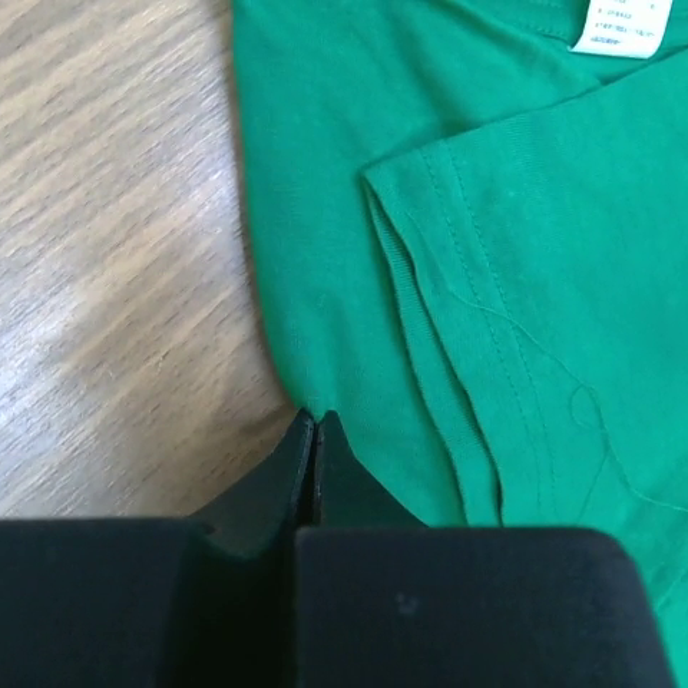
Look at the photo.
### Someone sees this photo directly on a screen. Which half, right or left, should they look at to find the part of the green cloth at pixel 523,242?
right

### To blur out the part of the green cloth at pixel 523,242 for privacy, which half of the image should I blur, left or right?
right

